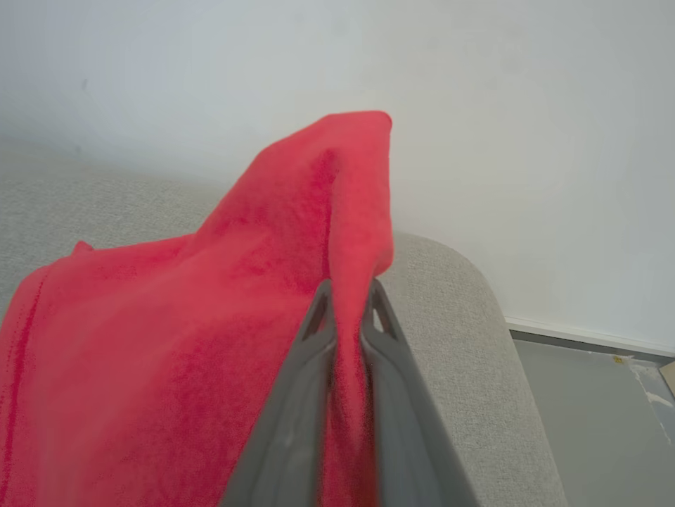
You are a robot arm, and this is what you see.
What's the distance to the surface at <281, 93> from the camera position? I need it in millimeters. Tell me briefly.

The camera is 389 mm from the surface at <281, 93>.

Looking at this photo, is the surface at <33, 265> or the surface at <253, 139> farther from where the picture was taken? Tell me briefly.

My answer is the surface at <253, 139>.

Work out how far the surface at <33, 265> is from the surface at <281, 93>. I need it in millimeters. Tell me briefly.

Approximately 276 mm.

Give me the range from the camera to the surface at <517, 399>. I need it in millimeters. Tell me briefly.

257 mm, roughly.

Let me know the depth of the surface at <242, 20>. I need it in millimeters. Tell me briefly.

Depth: 346 mm.

